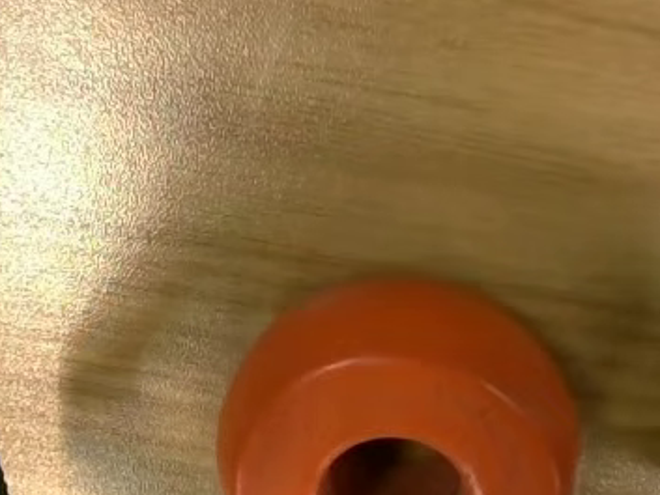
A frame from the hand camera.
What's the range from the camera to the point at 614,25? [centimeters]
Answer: It's about 8.1 centimeters away.
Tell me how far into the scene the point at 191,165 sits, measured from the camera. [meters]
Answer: It's about 0.093 meters away.
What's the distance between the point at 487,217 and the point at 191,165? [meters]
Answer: Roughly 0.038 meters in a straight line.
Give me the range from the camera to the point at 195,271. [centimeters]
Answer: Estimated at 9.8 centimeters.
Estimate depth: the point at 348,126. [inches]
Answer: 3.5 inches or so.
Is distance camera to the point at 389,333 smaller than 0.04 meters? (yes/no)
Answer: No
